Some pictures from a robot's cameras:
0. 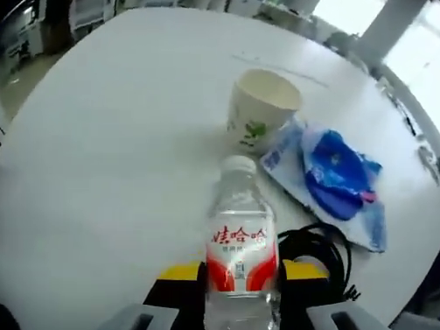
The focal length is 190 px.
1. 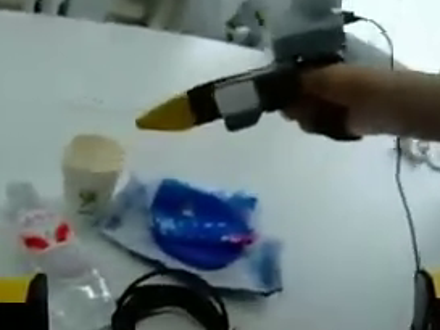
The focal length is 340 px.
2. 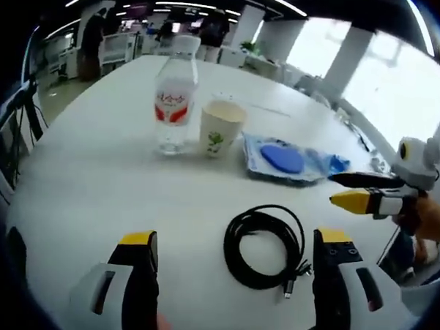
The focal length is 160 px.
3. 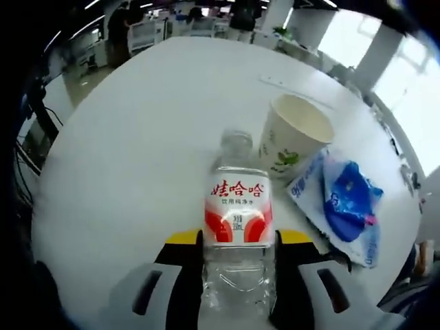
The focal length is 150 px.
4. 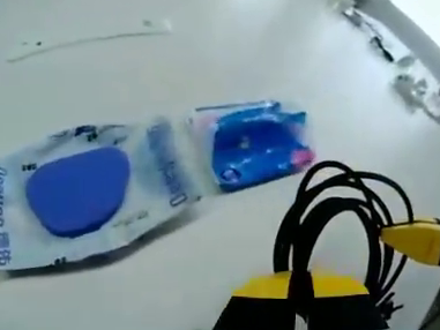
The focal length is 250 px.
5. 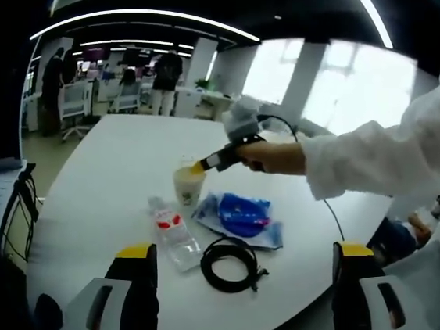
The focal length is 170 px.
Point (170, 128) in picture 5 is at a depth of 88.2 centimetres.
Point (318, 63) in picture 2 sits 237.1 centimetres from the camera.
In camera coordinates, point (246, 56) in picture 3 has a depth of 42.8 centimetres.
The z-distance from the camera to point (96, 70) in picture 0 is 26.3 centimetres.
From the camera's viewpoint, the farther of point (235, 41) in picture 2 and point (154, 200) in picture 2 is point (235, 41) in picture 2.
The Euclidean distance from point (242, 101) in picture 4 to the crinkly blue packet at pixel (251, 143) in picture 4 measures 8.0 centimetres.
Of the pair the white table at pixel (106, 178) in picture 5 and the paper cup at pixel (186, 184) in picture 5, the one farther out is the white table.
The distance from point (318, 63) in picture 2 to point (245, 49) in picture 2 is 165.5 centimetres.
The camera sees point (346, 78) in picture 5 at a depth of 187.2 centimetres.
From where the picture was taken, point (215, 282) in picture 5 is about 23.8 centimetres away.
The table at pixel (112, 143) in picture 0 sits 18.9 centimetres from the camera.
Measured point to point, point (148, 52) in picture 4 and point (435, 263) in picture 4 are 40.6 centimetres apart.
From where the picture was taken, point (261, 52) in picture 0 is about 42.5 centimetres away.
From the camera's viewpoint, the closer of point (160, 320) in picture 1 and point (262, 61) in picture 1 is point (160, 320) in picture 1.
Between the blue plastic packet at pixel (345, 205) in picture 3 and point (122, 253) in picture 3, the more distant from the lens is the blue plastic packet at pixel (345, 205) in picture 3.
